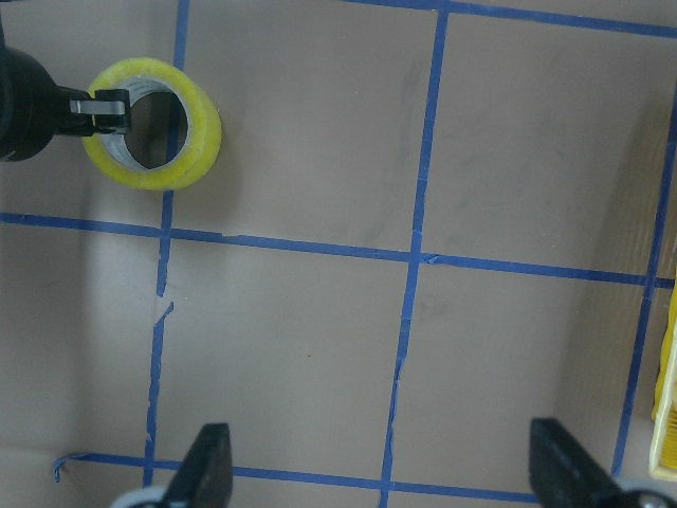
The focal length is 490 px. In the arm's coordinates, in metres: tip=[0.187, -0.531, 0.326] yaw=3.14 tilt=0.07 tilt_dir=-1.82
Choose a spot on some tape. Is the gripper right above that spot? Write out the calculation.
Tape: pixel (144, 76)
Spot straight below the gripper: (350, 301)
Offset right in the image ~ -0.174 m
Offset up in the image ~ 0.206 m
Image right, in the arm's axes = (cos(yaw), sin(yaw)) = (cos(3.14), sin(3.14)) = (-1.000, 0.002)
Image up, in the arm's axes = (-sin(yaw), cos(yaw)) = (-0.002, -1.000)
Move = offset right * image right + offset up * image up = -0.174 * (-1.000, 0.002) + 0.206 * (-0.002, -1.000) = (0.174, -0.206) m
New position = tip + move = (0.187, -0.531) + (0.174, -0.206) = (0.361, -0.737) m
Distance to move = sqrt(0.174**2 + (-0.206)**2) = 0.270 m
Lined up (within 0.02 m)? 0.270 >= 0.02, so no
